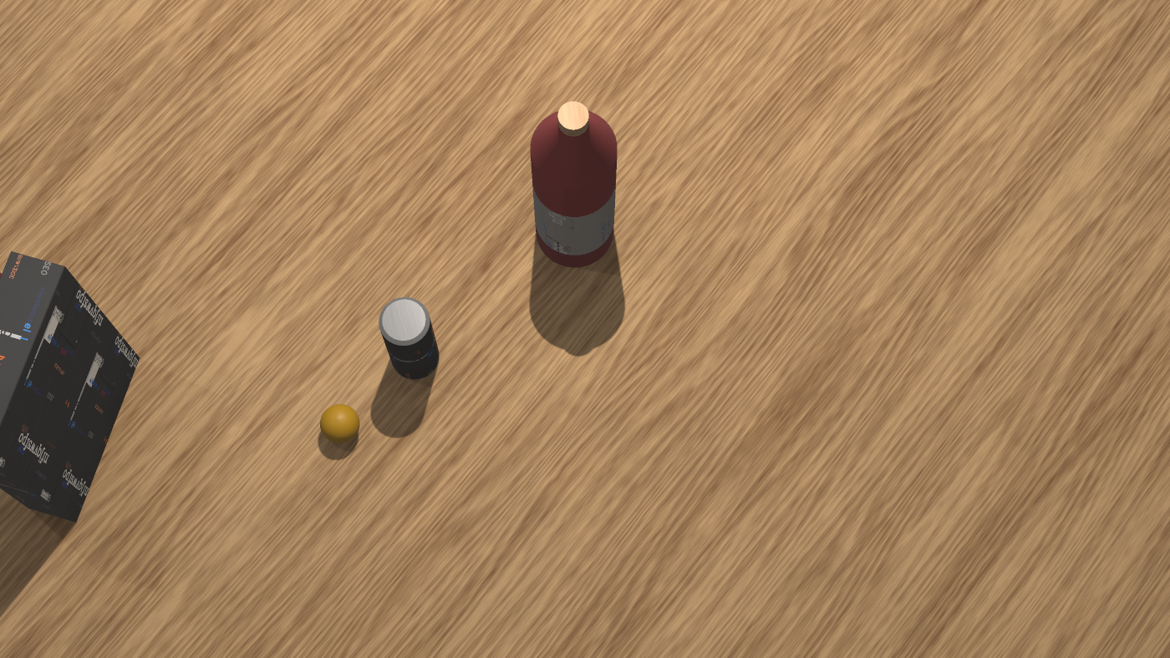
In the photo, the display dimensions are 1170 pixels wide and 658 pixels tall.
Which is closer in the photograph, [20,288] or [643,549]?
[20,288]

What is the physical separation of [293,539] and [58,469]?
0.26 metres

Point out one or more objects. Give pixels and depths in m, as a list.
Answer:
- bottle [574, 185]: 1.774 m
- box [55, 386]: 1.740 m

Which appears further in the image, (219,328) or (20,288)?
(219,328)

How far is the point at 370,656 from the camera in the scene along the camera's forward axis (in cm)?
186.4

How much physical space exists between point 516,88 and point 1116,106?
0.70m

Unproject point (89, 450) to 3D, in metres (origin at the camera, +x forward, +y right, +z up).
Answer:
(1.887, -0.525, -0.129)

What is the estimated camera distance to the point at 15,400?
1.65 metres

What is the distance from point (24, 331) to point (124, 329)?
0.32 m

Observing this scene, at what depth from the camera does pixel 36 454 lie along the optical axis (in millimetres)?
1739

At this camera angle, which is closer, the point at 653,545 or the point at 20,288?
the point at 20,288

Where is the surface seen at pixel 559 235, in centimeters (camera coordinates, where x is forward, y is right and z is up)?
(191.1, -2.7, 10.0)

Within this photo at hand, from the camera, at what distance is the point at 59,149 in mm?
2041

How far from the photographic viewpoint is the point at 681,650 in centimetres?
186.7

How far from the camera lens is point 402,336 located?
72.12 inches

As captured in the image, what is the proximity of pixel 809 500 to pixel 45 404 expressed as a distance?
31.37 inches

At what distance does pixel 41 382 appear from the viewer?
5.580 feet

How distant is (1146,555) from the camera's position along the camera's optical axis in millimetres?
1898
